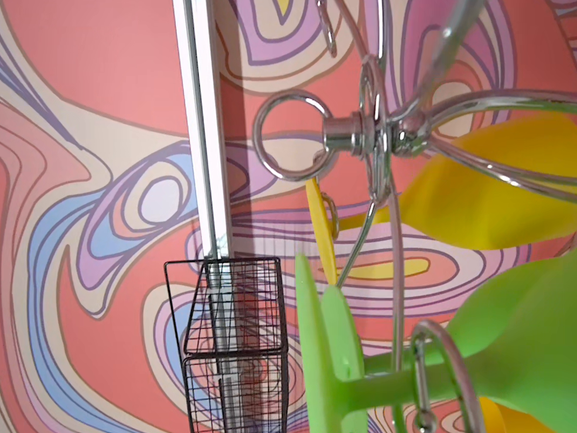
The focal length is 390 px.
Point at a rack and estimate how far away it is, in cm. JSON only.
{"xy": [234, 333], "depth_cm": 51.2}
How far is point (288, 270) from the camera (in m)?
0.530
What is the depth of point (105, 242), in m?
0.491
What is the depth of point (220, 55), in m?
0.400
